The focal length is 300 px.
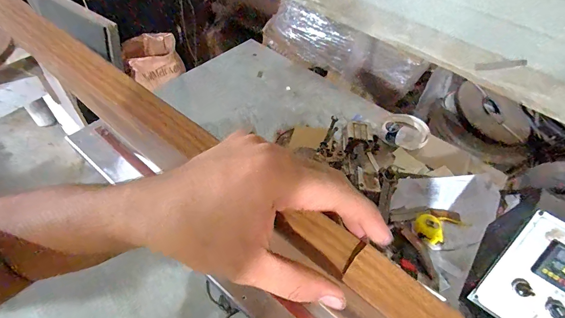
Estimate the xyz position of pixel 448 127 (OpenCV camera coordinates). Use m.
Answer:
(0.982, -0.189, 1.786)

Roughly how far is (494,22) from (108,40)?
72.86 inches

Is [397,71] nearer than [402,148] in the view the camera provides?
No

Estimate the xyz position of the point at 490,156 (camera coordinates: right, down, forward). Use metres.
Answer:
(1.110, -0.012, 1.616)

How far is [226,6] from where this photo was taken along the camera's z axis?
7.000ft

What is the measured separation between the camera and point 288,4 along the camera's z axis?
71.66 inches

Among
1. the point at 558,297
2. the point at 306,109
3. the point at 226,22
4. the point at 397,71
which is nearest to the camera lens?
the point at 558,297

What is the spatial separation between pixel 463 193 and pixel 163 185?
2.891ft

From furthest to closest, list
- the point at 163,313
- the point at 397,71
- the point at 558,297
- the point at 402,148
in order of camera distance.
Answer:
the point at 397,71 → the point at 163,313 → the point at 402,148 → the point at 558,297

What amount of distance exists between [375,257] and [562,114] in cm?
114.8

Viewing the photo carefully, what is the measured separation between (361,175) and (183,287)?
44.84 inches

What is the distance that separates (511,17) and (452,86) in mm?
816

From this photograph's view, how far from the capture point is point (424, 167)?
0.962 metres

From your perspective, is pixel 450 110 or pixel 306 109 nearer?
pixel 306 109

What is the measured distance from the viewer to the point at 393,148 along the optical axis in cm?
97.3

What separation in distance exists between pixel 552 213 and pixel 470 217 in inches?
12.00

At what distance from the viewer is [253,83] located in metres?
1.200

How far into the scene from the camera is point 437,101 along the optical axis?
182.3 cm

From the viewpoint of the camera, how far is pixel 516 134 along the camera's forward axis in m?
1.498

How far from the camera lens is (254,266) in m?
0.189

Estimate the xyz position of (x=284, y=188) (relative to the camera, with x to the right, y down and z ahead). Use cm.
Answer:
(0.1, 1.7, 17.4)

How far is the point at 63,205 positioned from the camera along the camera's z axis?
0.254 m

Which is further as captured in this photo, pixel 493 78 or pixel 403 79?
pixel 403 79
